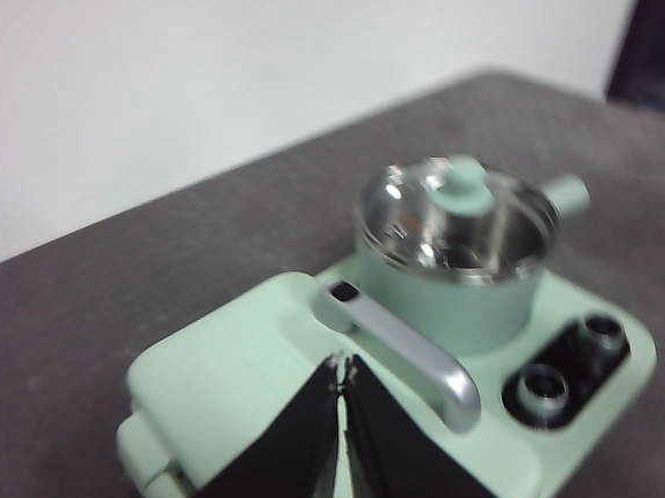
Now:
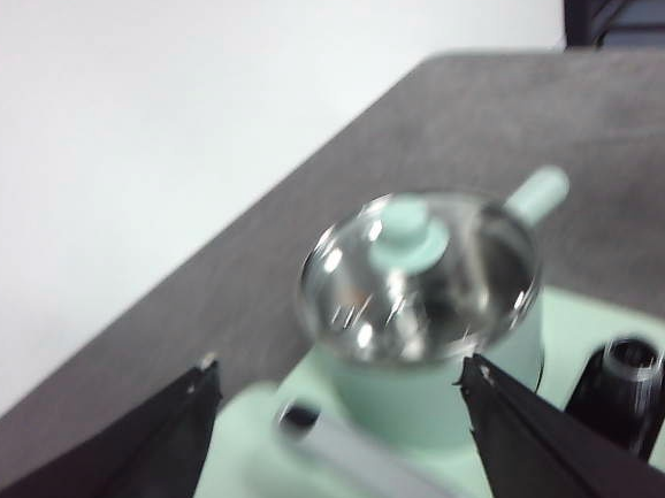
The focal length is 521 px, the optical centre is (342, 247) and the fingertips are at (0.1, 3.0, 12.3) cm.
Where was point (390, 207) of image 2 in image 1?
[453, 162]
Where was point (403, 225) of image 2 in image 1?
[464, 176]
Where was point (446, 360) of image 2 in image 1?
[464, 281]
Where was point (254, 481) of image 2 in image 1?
[292, 331]
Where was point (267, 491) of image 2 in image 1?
[302, 340]
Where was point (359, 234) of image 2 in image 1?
[421, 175]
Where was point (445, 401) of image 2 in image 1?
[455, 312]
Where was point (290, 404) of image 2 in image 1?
[336, 281]
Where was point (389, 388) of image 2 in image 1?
[415, 288]
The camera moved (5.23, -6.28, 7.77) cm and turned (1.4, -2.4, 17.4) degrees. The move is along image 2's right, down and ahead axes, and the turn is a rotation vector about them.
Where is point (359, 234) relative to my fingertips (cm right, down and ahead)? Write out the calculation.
Match in image 1: (421, 175)
Lens distortion: small
Corrected for the turn = (421, 175) rotated by (-1.4, 2.4, -17.4) degrees = (419, 164)
Shift in y = 164 - 234 = -70 px
Pixels from centre = 164 - 247 = -83 px
Depth = (focal length * move down - pixels from centre * move ahead) / shift = (521 * (-6.28) - (-83) * 7.77) / (-70) = (-3271.88 - (-644.91)) / (-70) = -2626.97 / (-70) = 37.5 cm
Right of the camera = (x - centre x) * depth / focal length = (359 - 342) * 37.5 / 521 = 1.2 cm
Down from the camera = (y - centre y) * depth / focal length = (234 - 247) * 37.5 / 521 = -0.9 cm
From the fingertips = (right, down, depth) - fingertips = (1.2, -0.9, 37.5) - (0.1, 3.0, 12.3) = (1.1, -3.9, 25.2) cm
Between the fingers? no
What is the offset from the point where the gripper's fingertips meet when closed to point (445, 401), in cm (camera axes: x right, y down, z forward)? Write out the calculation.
Match in image 1: (455, 312)
Lens distortion: small
Corrected for the turn = (455, 312) rotated by (-1.4, 2.4, -17.4) degrees = (495, 285)
Shift in y = 285 - 401 = -116 px
Pixels from centre = 285 - 247 = 38 px
Depth = (focal length * move down - pixels from centre * move ahead) / shift = (521 * (-6.28) - 38 * 7.77) / (-116) = (-3271.88 - 295.26) / (-116) = -3567.14 / (-116) = 30.8 cm
Right of the camera = (x - centre x) * depth / focal length = (445 - 342) * 30.8 / 521 = 6.1 cm
Down from the camera = (y - centre y) * depth / focal length = (401 - 247) * 30.8 / 521 = 9.1 cm
From the fingertips = (right, down, depth) - fingertips = (6.1, 9.1, 30.8) - (0.1, 3.0, 12.3) = (6.0, 6.1, 18.5) cm
Between the fingers? no
